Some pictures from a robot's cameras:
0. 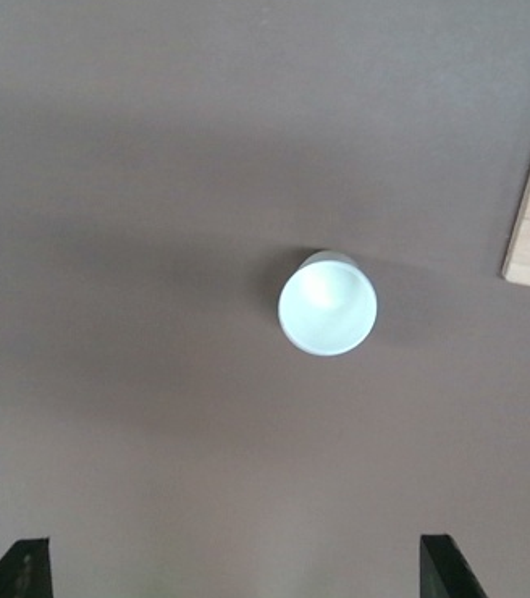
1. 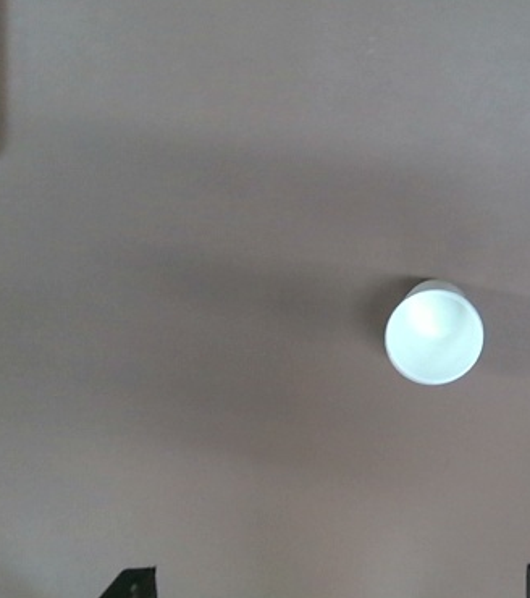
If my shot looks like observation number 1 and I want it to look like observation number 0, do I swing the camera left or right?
right

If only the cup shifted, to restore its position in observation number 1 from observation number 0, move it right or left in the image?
right

